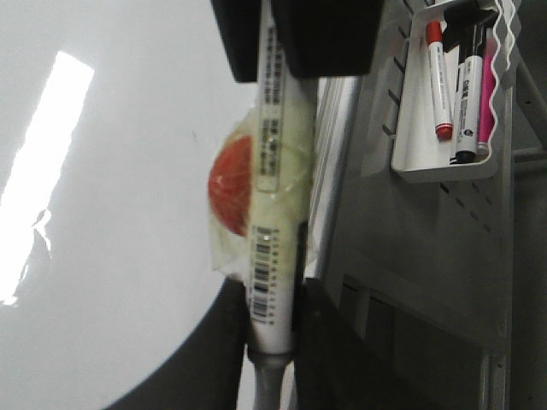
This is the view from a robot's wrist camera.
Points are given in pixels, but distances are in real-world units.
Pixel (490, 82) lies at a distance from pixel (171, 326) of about 13.0 in.
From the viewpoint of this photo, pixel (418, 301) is 15.5 in away.
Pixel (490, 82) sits 14.6 in from the camera.
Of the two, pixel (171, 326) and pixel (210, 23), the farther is pixel (210, 23).
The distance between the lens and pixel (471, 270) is 19.5 in.
